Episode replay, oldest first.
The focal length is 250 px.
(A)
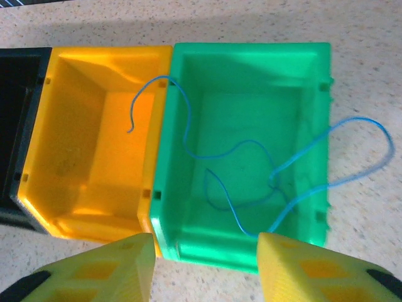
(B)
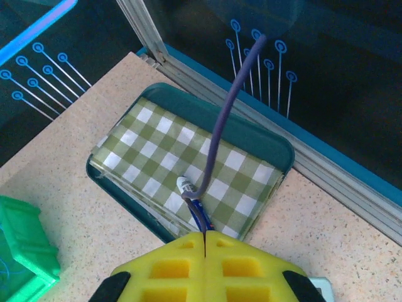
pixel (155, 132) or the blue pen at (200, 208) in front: The blue pen at (200, 208)
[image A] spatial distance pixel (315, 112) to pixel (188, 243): 5.6 inches
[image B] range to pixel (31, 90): 18.5 inches
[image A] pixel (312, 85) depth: 7.4 inches
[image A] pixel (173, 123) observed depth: 7.4 inches
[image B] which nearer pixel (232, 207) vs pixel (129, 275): Pixel (129, 275)
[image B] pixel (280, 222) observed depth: 12.8 inches
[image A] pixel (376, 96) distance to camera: 9.3 inches
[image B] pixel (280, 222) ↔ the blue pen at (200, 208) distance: 4.3 inches
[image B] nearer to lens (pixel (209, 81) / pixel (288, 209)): Pixel (288, 209)
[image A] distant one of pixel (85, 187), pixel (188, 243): Pixel (85, 187)
